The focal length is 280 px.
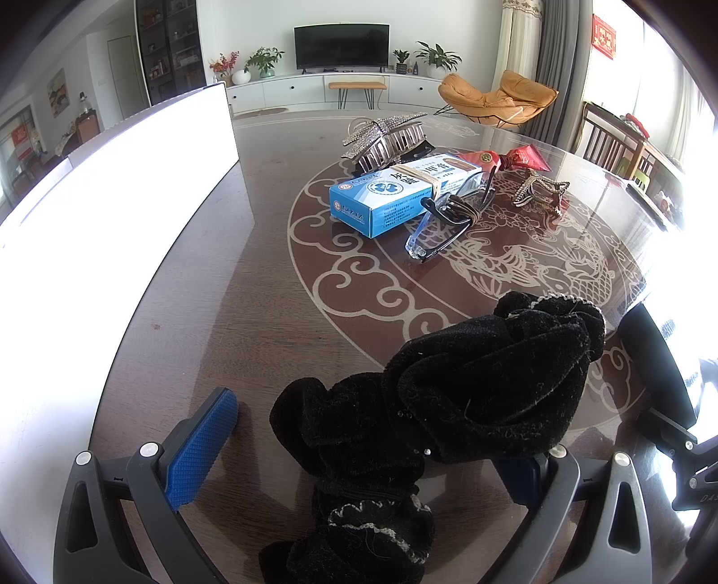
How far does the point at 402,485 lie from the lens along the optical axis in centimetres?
7.5

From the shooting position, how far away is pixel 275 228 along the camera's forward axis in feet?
0.623

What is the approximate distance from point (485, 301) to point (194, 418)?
0.157m

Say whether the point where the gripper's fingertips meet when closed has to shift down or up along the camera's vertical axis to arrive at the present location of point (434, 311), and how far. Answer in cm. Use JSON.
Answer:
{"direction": "up", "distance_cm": 3.5}

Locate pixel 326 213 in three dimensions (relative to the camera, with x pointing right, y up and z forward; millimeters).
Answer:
(-20, 74, 200)

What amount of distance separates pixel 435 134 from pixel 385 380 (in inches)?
15.47

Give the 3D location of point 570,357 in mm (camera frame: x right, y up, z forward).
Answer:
(58, -12, 57)

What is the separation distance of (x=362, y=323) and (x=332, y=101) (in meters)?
2.770

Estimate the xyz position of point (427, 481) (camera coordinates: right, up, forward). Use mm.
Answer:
(30, -69, 94)

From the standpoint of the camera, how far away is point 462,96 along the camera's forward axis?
1.366 m

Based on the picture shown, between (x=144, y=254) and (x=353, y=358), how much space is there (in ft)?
0.517

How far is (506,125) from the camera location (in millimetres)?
1339

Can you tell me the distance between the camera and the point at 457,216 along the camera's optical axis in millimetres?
190

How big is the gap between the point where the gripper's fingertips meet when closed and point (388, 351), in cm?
2.3

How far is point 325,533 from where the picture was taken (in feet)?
0.199

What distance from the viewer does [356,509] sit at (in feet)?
0.221

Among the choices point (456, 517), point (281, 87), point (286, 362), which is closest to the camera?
point (456, 517)

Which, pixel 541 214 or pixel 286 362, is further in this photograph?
pixel 541 214

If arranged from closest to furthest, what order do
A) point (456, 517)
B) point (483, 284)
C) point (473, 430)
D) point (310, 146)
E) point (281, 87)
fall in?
point (473, 430), point (456, 517), point (483, 284), point (310, 146), point (281, 87)

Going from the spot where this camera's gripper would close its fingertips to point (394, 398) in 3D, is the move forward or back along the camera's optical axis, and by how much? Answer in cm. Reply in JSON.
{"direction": "back", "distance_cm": 5.6}

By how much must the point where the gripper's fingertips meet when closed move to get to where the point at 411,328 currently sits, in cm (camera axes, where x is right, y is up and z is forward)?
(3.0, 2.6, 1.0)

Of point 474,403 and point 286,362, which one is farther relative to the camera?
point 286,362

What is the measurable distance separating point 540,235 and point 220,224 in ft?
0.875

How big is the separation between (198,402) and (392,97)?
2817 millimetres

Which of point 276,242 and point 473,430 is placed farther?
point 276,242

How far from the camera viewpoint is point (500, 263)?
16.9cm

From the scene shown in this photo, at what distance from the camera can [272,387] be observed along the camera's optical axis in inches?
4.80
